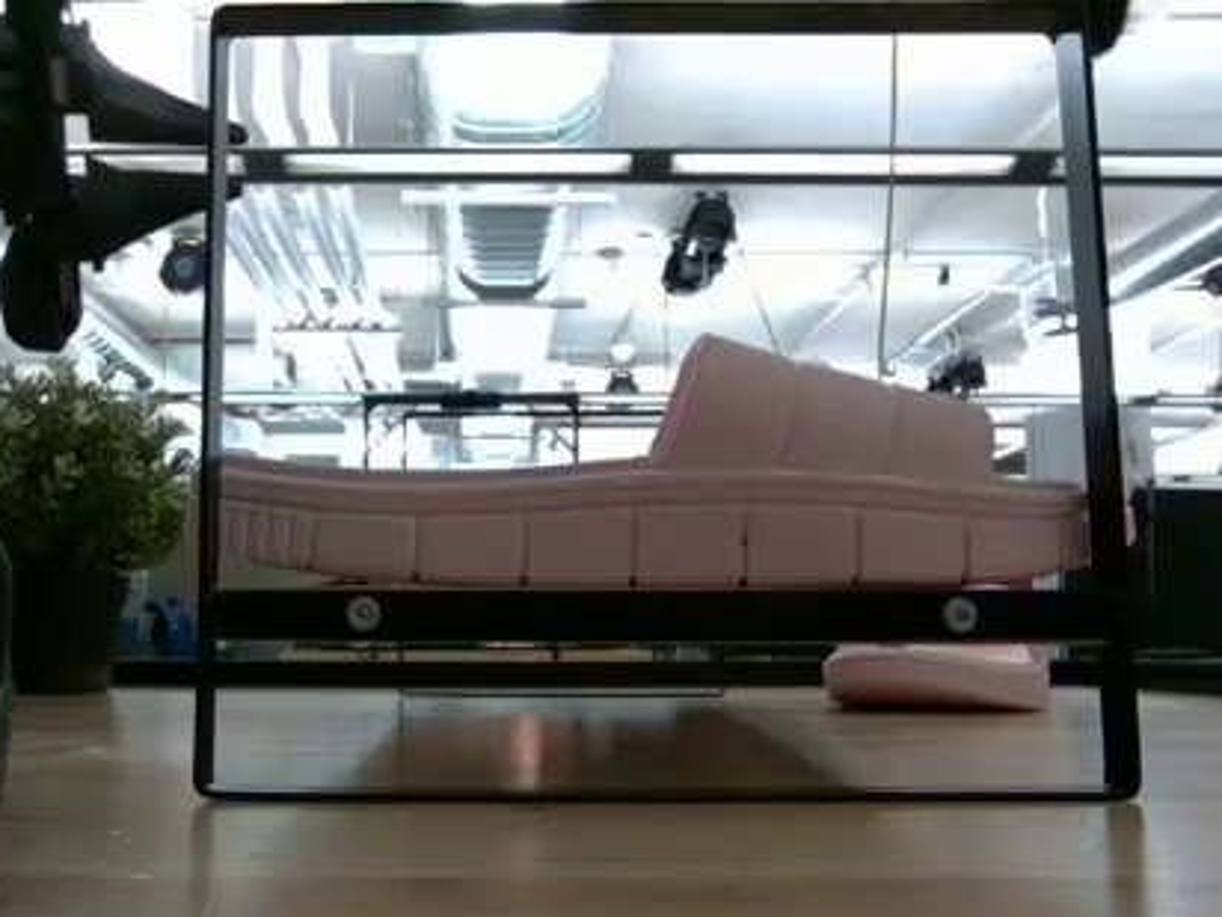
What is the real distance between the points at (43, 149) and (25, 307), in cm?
7.6
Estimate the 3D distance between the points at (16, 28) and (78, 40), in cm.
4.3
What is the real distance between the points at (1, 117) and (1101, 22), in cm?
46.8
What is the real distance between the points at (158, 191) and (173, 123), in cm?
4.0
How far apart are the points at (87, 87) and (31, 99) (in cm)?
3.6
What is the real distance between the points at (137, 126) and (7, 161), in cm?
5.4
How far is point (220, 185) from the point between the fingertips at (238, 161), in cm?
1.4
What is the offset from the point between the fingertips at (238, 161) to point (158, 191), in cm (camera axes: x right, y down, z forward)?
-3.5, 1.7, -0.9
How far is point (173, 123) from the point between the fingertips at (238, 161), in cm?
4.4
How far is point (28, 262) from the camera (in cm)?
45.4
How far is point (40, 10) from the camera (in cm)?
36.0
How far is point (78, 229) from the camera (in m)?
0.436
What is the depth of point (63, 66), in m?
0.396
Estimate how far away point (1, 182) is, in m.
0.403
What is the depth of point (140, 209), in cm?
43.8
